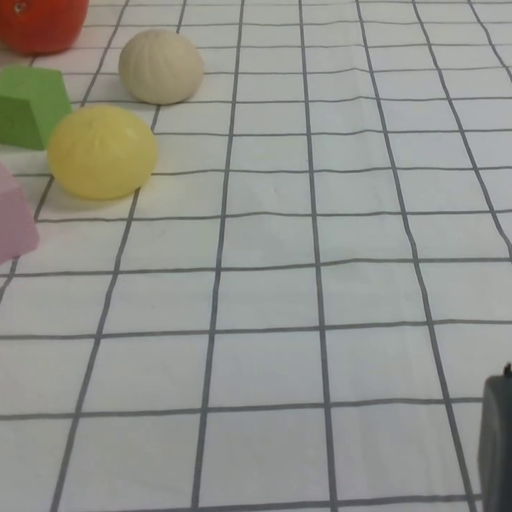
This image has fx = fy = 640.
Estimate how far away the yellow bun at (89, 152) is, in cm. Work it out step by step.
Physical span ≈ 5.5 cm
Opposite edges: (47, 152), (157, 152)
Span in the image = 157 - 47 = 110 px
Depth = focal length * physical span / span in the image = 640 * 5.5 / 110 = 32.0 cm
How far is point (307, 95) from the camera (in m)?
0.430
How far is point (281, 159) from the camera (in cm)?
37.4
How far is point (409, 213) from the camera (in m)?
0.340
